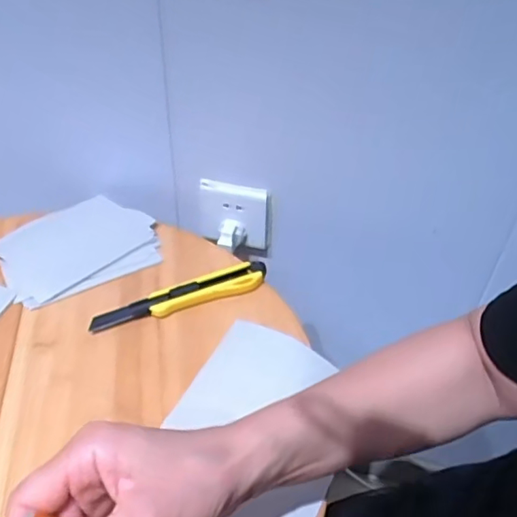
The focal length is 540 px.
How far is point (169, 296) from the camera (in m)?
0.582
